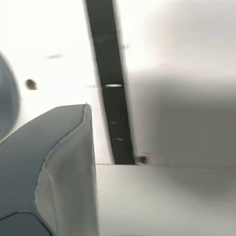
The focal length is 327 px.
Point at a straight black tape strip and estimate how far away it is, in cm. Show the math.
Position in the image: (107, 62)
Opposite edges: (95, 62), (122, 58)
Apparent size = sqrt((122 - 95)^2 + (62 - 58)^2) = 27 px
True size ≈ 1.9 cm
Depth = focal length * true size / apparent size = 327 * 1.9 / 27 = 23.0 cm
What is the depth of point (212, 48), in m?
0.196
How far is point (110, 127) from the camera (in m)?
0.246
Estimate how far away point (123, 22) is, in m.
0.202
